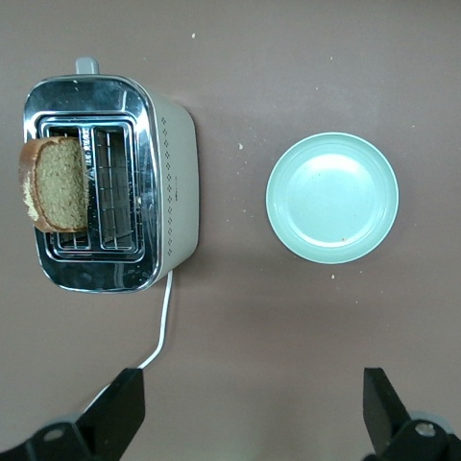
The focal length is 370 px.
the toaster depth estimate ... 16 inches
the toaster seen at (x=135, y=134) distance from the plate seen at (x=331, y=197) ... 12 inches
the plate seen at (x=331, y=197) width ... 8 inches
